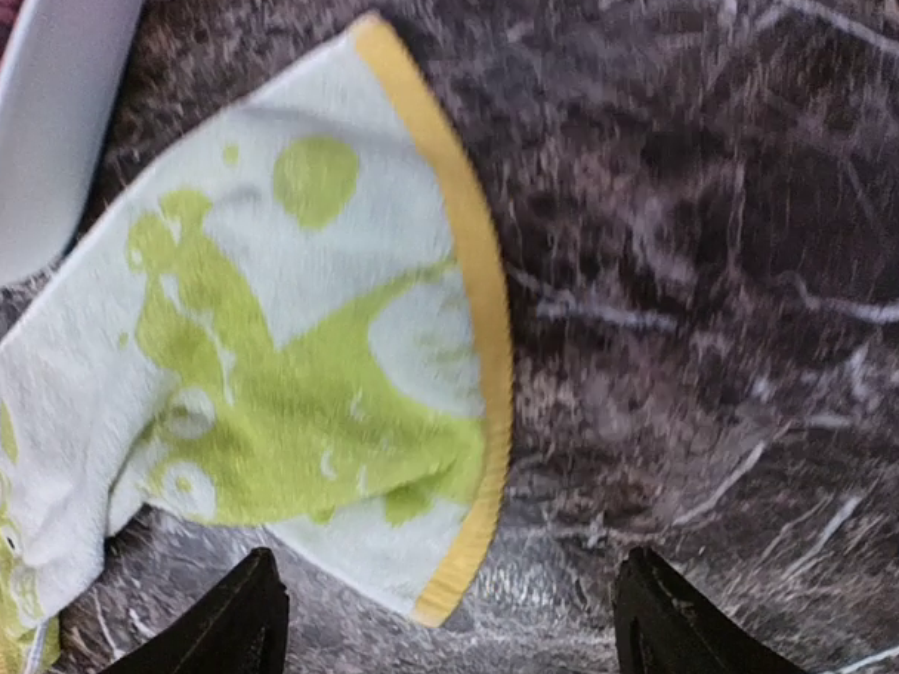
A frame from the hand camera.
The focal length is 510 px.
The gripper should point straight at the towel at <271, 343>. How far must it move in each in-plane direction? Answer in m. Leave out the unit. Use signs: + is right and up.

-0.064, +0.006

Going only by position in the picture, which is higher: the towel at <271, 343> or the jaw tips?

the towel at <271, 343>

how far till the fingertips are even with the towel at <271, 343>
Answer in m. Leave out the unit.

0.090

